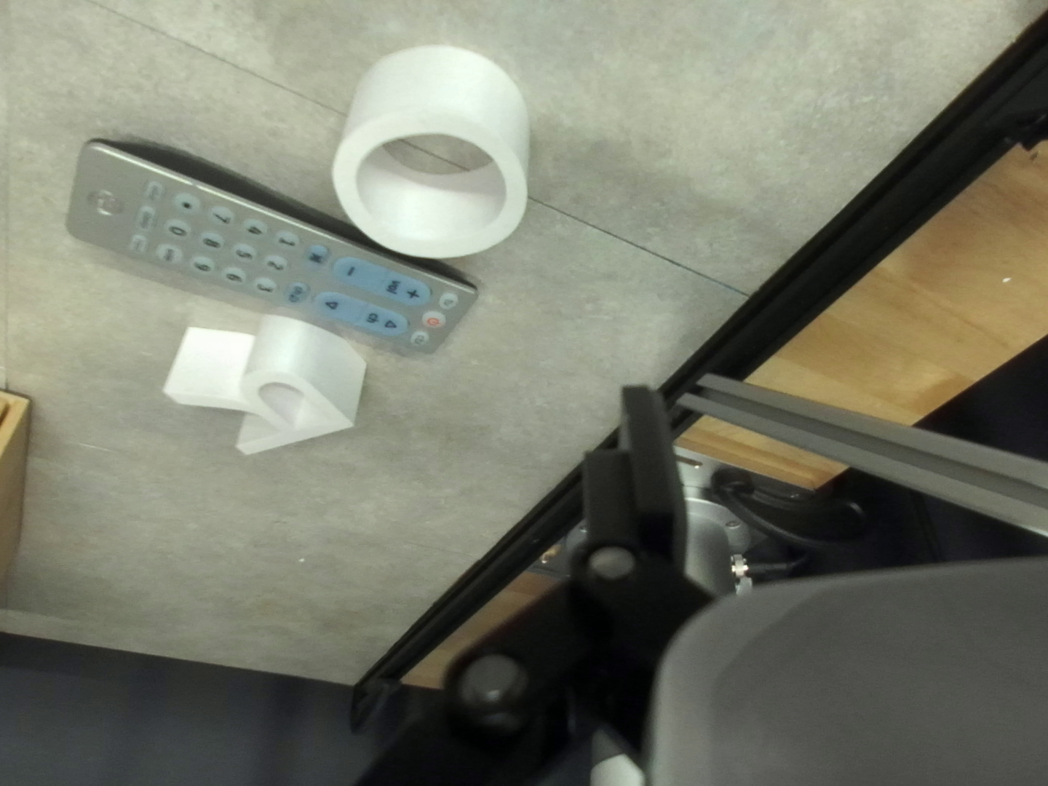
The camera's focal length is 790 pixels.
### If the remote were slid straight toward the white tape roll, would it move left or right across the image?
Right.

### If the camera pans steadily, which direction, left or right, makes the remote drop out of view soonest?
Right.

